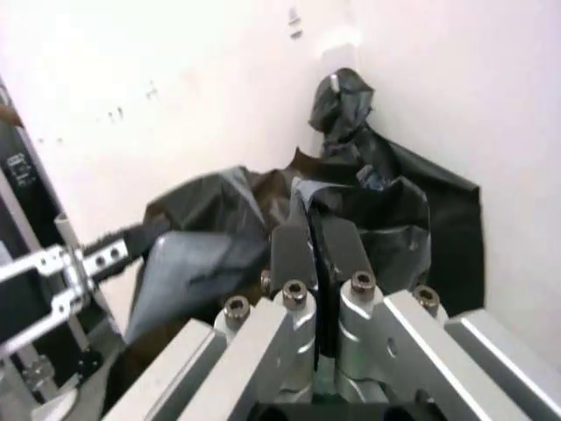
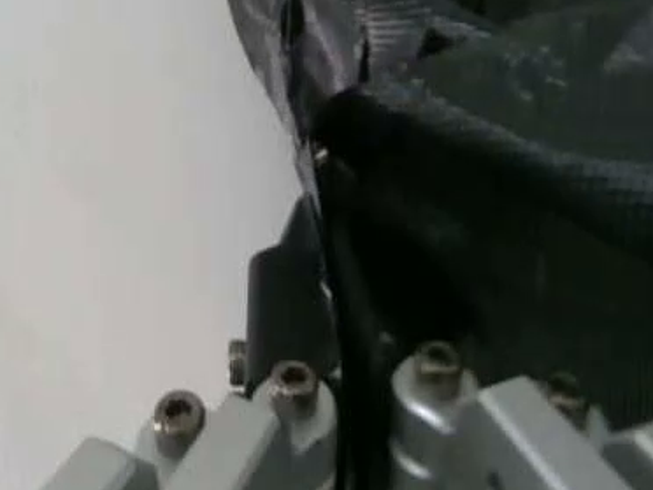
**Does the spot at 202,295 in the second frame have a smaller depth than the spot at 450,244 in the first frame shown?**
yes

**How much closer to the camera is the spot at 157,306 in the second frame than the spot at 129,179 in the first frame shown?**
35.1 cm

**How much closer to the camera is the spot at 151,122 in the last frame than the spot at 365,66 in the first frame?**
14.7 cm

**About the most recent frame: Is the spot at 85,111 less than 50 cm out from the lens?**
yes

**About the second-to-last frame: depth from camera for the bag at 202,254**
approx. 19.6 cm

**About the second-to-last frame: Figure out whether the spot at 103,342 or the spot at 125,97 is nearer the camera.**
the spot at 125,97

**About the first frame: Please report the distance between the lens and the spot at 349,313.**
approx. 8.8 cm

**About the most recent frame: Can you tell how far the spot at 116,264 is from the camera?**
approx. 25.3 cm

